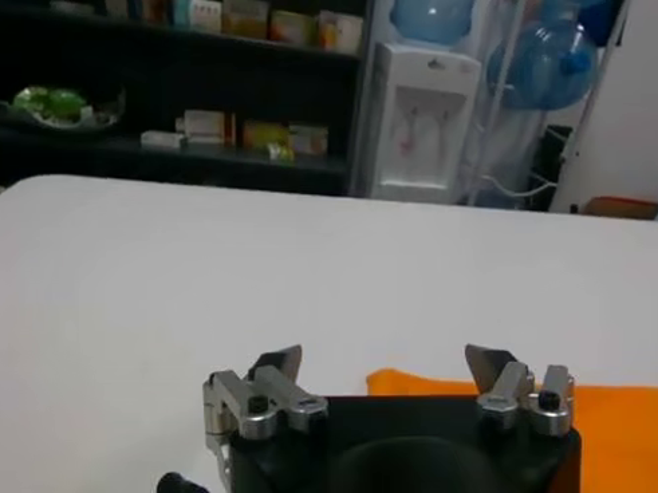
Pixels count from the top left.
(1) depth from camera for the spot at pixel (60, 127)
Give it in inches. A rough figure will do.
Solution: 57 in or so.
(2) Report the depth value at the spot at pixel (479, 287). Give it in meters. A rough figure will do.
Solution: The camera is 0.36 m from the spot at pixel (479, 287).
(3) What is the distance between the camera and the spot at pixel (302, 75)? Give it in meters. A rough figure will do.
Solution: 1.66 m, roughly.
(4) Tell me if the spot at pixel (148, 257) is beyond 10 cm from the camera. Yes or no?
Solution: Yes.
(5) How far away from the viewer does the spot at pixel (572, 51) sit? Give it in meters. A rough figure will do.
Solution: It's roughly 1.28 m from the lens.
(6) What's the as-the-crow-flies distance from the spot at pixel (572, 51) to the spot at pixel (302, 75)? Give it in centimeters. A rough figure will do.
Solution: It comes to 92 cm.
